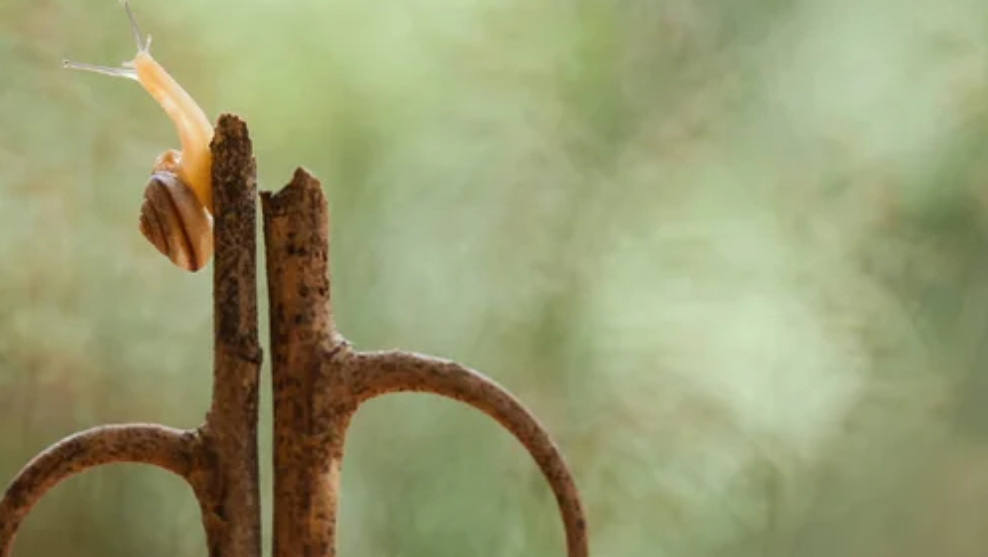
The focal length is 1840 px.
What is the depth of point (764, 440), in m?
0.252
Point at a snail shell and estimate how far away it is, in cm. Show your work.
Pixel: (175, 215)
Edges: (158, 160), (193, 269)
Apparent span = sqrt((193 - 158)^2 + (269 - 160)^2) = 114 px
Actual span: about 1.2 cm
Depth = focal length * actual span / apparent span = 1840 * 1.2 / 114 = 19.4 cm
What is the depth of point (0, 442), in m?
0.246
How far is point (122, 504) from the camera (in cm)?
24.9
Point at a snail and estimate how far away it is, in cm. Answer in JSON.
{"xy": [171, 168], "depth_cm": 19.2}
